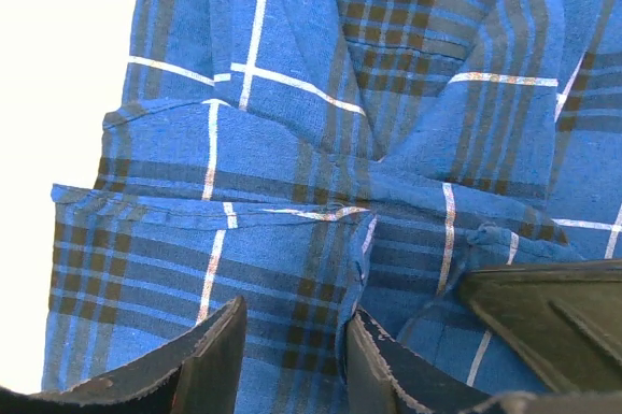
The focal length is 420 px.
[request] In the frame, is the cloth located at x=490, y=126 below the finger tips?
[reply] No.
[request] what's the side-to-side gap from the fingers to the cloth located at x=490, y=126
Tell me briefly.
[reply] For the cloth located at x=490, y=126: 84 mm right.
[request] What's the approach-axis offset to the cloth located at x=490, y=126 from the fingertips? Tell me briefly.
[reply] Roughly 83 mm ahead of the tips.
